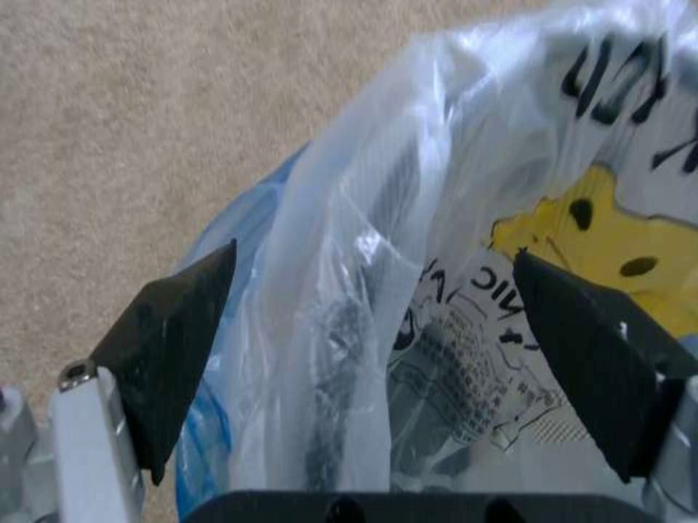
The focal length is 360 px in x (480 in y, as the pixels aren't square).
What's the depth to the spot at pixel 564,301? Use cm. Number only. 10.2
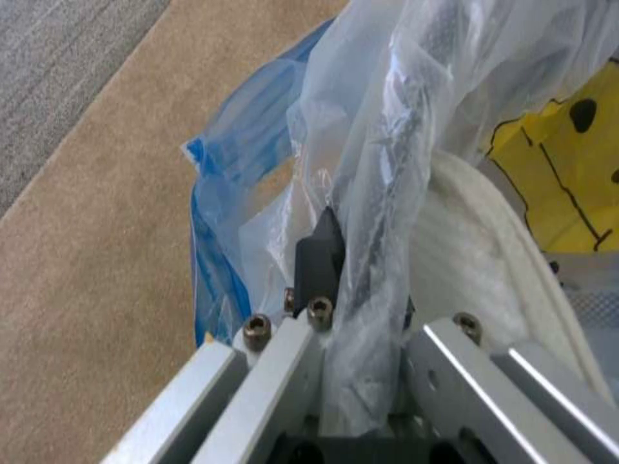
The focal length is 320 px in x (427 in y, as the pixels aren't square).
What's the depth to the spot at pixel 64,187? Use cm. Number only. 47.4
